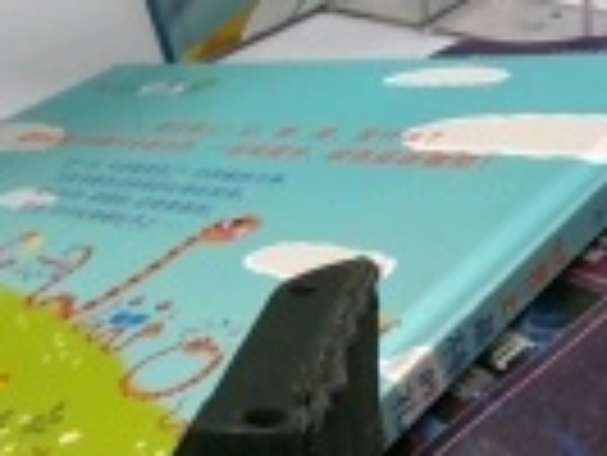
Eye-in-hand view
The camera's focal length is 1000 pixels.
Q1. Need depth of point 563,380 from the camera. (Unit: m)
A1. 0.172 metres

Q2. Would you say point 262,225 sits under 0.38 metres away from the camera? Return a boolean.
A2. true

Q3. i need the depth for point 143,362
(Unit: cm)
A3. 19.1 centimetres

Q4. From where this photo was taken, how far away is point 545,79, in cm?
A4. 26.1 centimetres

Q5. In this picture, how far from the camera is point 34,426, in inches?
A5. 7.3 inches

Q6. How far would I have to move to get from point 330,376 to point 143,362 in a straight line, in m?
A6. 0.112 metres

